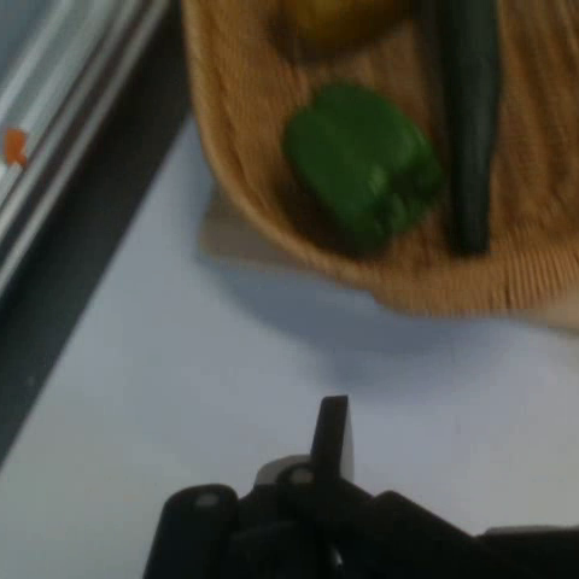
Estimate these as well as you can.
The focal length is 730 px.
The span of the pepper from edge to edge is 6cm.
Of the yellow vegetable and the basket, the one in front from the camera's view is the basket.
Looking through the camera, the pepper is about 37cm away.
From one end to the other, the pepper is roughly 9cm.
